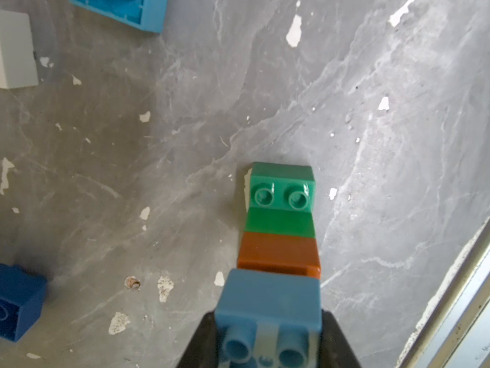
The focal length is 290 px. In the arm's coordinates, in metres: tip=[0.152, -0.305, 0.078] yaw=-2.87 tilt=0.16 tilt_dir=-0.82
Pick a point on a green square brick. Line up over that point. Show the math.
Green square brick: at (279, 225)
Going straight down, the gripper lands at: (261, 329)
Gap right in the image ≈ 0.005 m
Gap up in the image ≈ 0.015 m
Image right, in the arm's axes = (cos(yaw), sin(yaw)) = (cos(-2.87), sin(-2.87)) = (-0.963, -0.268)
Image up, in the arm's axes = (-sin(yaw), cos(yaw)) = (0.268, -0.963)
Move = gap right · image right + gap up · image up = 0.005 · (-0.963, -0.268) + 0.015 · (0.268, -0.963) = (-0.001, -0.016) m
New position = tip + move = (0.152, -0.305) + (-0.001, -0.016) = (0.151, -0.321) m
Distance to move = √((-0.001)² + (-0.016)²) = 0.016 m
Already lined up (within 0.02 m)? 0.016 < 0.02, so yes
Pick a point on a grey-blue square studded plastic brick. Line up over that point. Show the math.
Grey-blue square studded plastic brick: at (270, 301)
Going straight down, the gripper lands at: (261, 329)
Gap right in the image ≈ 0.004 m
Gap up in the image ≈ 0.013 m
Image right, in the arm's axes = (cos(yaw), sin(yaw)) = (cos(-2.87), sin(-2.87)) = (-0.963, -0.268)
Image up, in the arm's axes = (-sin(yaw), cos(yaw)) = (0.268, -0.963)
Move = gap right · image right + gap up · image up = 0.004 · (-0.963, -0.268) + 0.013 · (0.268, -0.963) = (0.000, -0.014) m
New position = tip + move = (0.152, -0.305) + (0.000, -0.014) = (0.152, -0.319) m
Distance to move = √(0.000² + (-0.014)²) = 0.014 m
Already lined up (within 0.02 m)? 0.014 < 0.02, so yes
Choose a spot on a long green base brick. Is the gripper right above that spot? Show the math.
Long green base brick: at (279, 189)
Going straight down, the gripper lands at: (261, 329)
Gap right in the image ≈ 0.005 m
Gap up in the image ≈ 0.026 m
Image right, in the arm's axes = (cos(yaw), sin(yaw)) = (cos(-2.87), sin(-2.87)) = (-0.963, -0.268)
Image up, in the arm's axes = (-sin(yaw), cos(yaw)) = (0.268, -0.963)
Move = gap right · image right + gap up · image up = 0.005 · (-0.963, -0.268) + 0.026 · (0.268, -0.963) = (0.002, -0.026) m
New position = tip + move = (0.152, -0.305) + (0.002, -0.026) = (0.154, -0.331) m
Distance to move = √(0.002² + (-0.026)²) = 0.026 m
Lined up (within 0.02 m)? 0.026 ≥ 0.02, so no
